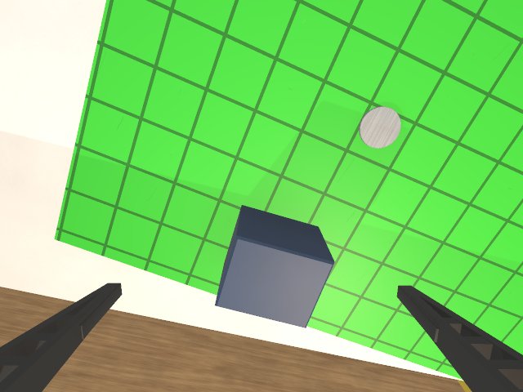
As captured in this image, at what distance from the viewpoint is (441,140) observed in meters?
0.174

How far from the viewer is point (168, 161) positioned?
178 mm

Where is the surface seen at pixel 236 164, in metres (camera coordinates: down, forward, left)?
(-0.020, 0.178, 0.015)

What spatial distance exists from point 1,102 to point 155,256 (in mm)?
127

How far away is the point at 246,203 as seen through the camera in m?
0.187

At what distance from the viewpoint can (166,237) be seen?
0.194 meters

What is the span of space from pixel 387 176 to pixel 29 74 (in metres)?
0.217

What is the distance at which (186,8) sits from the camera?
152mm

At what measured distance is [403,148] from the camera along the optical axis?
0.176 metres

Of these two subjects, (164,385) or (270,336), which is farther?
(164,385)

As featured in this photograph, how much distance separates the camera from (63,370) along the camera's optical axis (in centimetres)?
49.4

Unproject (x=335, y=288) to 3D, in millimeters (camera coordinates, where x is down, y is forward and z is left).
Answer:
(66, 207, -53)

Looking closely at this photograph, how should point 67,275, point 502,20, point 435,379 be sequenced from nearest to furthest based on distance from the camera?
point 502,20 < point 67,275 < point 435,379

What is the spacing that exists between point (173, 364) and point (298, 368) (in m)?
0.262

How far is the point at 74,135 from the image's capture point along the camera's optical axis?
0.174m

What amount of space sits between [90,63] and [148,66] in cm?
3.3

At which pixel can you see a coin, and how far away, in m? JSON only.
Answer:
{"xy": [380, 126], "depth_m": 0.170}

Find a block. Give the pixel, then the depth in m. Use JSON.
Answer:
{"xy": [274, 268], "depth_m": 0.149}
